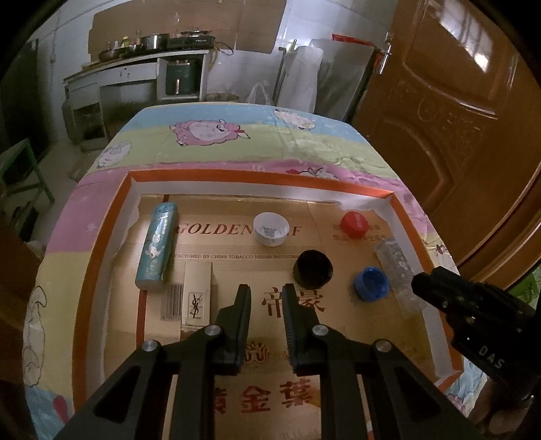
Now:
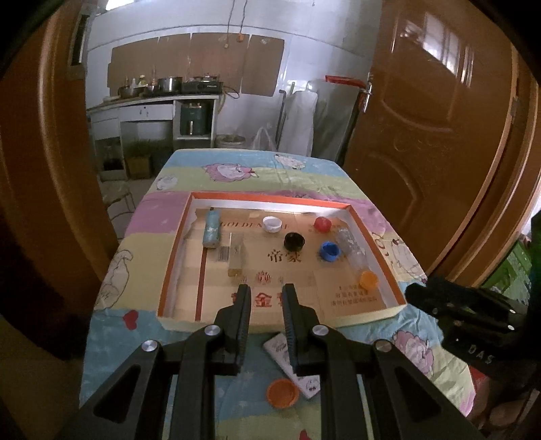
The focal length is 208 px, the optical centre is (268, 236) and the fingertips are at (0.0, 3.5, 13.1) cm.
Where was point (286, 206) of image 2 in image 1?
[294, 191]
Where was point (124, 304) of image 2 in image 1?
[47, 383]
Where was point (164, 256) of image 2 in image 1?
[73, 305]
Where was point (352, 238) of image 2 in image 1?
[403, 257]
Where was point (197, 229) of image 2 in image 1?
[137, 244]
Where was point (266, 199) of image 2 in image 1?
[261, 177]
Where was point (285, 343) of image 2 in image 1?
out of view
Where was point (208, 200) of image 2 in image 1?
[159, 184]
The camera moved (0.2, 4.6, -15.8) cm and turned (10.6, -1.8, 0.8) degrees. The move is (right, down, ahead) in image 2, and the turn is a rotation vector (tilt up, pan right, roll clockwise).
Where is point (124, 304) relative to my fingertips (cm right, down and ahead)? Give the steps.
Same point in image 1: (47, 383)
Lens distortion: too large to triangulate
Estimated depth ≈ 19.5 cm
Right of the camera ≈ -17.2 cm
Down from the camera ≈ 8.0 cm
From the fingertips = (right, down, depth) - fingertips = (-17.2, 8.0, 19.5) - (0.0, 3.5, 13.1) = (-17.2, 4.5, 6.4) cm
Between the fingers? no
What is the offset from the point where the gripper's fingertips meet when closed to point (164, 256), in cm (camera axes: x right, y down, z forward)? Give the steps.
Same point in image 1: (73, 305)
Lens distortion: too large to triangulate
Estimated depth ≈ 26.1 cm
Right of the camera ≈ -14.4 cm
Down from the camera ≈ 2.7 cm
From the fingertips = (right, down, depth) - fingertips = (-14.4, 2.7, 26.1) - (0.0, 3.5, 13.1) = (-14.4, -0.8, 13.0) cm
Between the fingers? no
